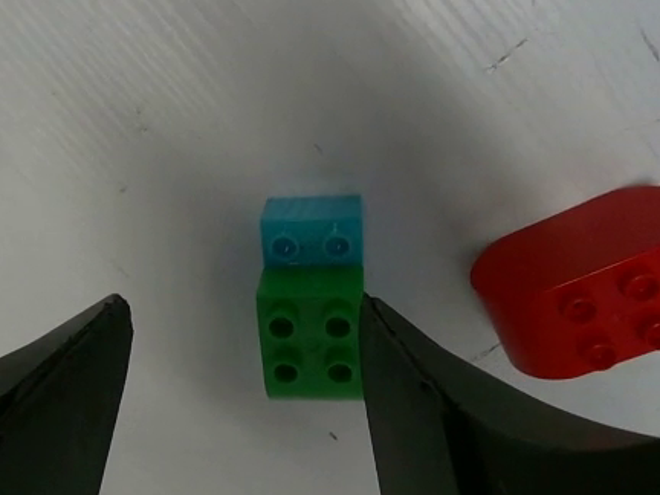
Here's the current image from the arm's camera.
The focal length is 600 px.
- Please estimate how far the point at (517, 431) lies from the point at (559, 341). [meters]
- 0.114m
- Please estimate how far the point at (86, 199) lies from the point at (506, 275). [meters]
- 0.141m
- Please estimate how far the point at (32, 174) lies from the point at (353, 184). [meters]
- 0.111m
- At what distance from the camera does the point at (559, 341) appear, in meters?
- 0.176m
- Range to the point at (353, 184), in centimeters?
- 19.7cm
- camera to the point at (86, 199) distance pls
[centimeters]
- 20.2cm
